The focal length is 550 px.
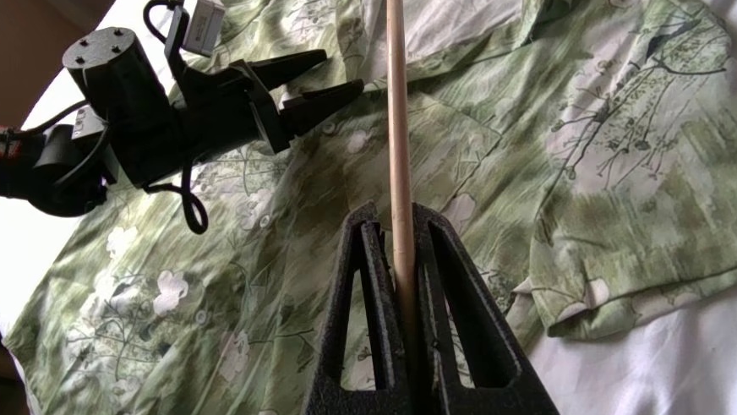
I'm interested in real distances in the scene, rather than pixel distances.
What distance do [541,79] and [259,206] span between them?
0.270 meters

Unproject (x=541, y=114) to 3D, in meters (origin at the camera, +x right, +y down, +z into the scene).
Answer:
(0.125, -0.067, 0.402)

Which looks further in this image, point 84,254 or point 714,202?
point 84,254

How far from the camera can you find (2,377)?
1366 millimetres

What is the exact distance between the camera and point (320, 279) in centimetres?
43.0

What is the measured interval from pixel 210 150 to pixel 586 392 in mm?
332

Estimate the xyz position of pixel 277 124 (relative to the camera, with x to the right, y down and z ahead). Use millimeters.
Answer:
(-75, -67, 450)

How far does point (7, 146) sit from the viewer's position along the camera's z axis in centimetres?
42.0

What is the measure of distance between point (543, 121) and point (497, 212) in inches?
2.93

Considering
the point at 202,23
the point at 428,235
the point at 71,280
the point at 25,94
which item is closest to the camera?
the point at 428,235

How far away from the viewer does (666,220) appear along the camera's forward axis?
0.332 meters

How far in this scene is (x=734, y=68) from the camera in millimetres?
333

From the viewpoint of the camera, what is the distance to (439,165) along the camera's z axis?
43.3cm

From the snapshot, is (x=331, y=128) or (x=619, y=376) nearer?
(x=619, y=376)

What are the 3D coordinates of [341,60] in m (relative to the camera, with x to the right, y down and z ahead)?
(-0.027, -0.141, 0.534)

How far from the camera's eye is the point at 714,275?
12.06 inches

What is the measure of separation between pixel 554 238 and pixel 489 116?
115 mm

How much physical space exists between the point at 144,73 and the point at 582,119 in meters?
0.318

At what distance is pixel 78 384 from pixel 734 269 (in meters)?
0.563

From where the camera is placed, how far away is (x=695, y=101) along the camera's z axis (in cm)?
33.9

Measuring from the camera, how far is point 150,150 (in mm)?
430

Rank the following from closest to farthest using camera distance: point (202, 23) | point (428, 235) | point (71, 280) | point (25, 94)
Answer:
point (428, 235) < point (202, 23) < point (71, 280) < point (25, 94)

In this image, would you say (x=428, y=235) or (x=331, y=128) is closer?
(x=428, y=235)
